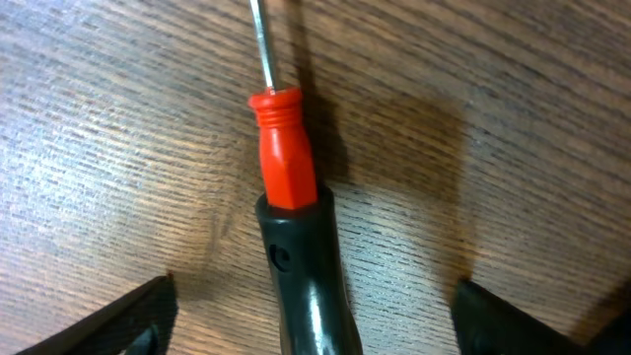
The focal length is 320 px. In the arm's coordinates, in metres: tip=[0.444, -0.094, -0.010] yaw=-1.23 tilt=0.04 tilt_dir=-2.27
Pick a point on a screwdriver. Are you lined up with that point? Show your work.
Screwdriver: at (291, 187)
Spot straight below the gripper: (311, 293)
Offset right in the picture ≈ -0.004 m
Offset up in the picture ≈ 0.042 m
Picture right, in the arm's axes = (cos(yaw), sin(yaw)) = (cos(-1.23), sin(-1.23)) = (0.334, -0.942)
Picture up, in the arm's axes = (-sin(yaw), cos(yaw)) = (0.942, 0.334)
Move = offset right × picture right + offset up × picture up = -0.004 × (0.334, -0.942) + 0.042 × (0.942, 0.334) = (0.038, 0.018) m
Goal = tip + move = (0.444, -0.094) + (0.038, 0.018) = (0.482, -0.076) m
Distance to move = √(0.038² + 0.018²) = 0.042 m
Lined up (within 0.02 m)? 0.042 ≥ 0.02, so no
